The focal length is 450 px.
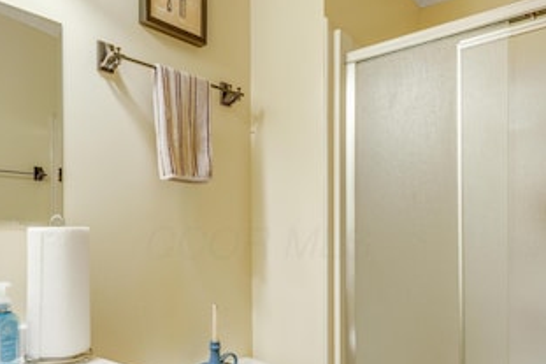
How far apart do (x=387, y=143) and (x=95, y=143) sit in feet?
2.94

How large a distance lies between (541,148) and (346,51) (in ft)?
2.25

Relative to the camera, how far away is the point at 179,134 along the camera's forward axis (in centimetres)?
131

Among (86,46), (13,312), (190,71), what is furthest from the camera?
(190,71)

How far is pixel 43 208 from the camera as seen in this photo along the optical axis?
1.05 m

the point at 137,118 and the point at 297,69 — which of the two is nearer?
the point at 137,118

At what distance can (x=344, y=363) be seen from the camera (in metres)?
1.43

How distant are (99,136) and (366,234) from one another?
881mm

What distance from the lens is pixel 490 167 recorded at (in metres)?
1.30

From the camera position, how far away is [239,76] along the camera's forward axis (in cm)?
167

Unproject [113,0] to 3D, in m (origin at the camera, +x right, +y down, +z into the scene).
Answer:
(-0.44, -0.48, 1.29)

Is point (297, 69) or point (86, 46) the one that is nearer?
point (86, 46)

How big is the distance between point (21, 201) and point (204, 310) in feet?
2.14

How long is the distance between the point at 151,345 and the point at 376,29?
4.88 feet

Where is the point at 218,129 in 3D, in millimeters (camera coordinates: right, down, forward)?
(-189, -170, 1564)

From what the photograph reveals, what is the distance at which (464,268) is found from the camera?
1308mm

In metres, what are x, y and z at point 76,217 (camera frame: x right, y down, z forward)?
(-0.50, 0.09, 1.12)

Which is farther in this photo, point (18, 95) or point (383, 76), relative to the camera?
point (383, 76)

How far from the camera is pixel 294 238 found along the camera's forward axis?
154cm

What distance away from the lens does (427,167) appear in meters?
1.41

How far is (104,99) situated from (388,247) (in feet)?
3.18

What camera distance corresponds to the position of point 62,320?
927 mm

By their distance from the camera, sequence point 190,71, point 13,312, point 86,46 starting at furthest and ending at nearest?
point 190,71 > point 86,46 > point 13,312
